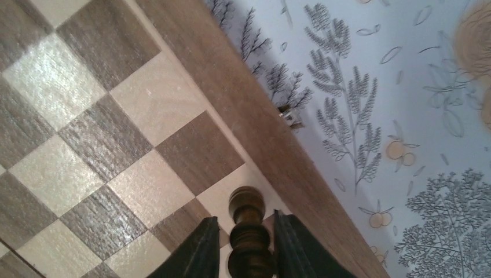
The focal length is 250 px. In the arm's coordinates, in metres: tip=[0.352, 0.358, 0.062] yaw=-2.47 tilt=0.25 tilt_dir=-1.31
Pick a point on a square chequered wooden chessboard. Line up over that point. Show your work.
Square chequered wooden chessboard: at (123, 166)
Where the gripper would land: (247, 202)
Gap right in the image ≈ -0.058 m
Gap up in the image ≈ 0.019 m
Image right, in the arm's axes = (cos(yaw), sin(yaw)) = (cos(-2.47), sin(-2.47)) = (-0.783, -0.622)
Image up, in the arm's axes = (-sin(yaw), cos(yaw)) = (0.622, -0.783)
Move = gap right × image right + gap up × image up = -0.058 × (-0.783, -0.622) + 0.019 × (0.622, -0.783) = (0.057, 0.021) m
Target = tip + move = (0.352, 0.358) + (0.057, 0.021) = (0.409, 0.379) m
Distance to move = √(0.057² + 0.021²) = 0.061 m
Lined up to begin with (within 0.02 m)? 0.061 ≥ 0.02, so no
